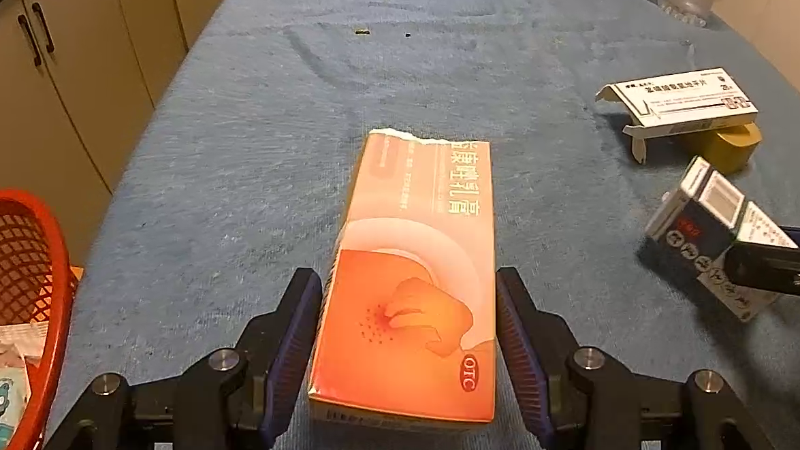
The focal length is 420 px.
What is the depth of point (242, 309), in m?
0.161
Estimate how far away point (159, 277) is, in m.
0.165
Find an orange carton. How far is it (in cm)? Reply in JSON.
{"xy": [404, 347], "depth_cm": 9.9}
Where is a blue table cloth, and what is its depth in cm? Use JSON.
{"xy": [230, 193], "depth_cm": 20.5}
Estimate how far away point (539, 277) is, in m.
0.181
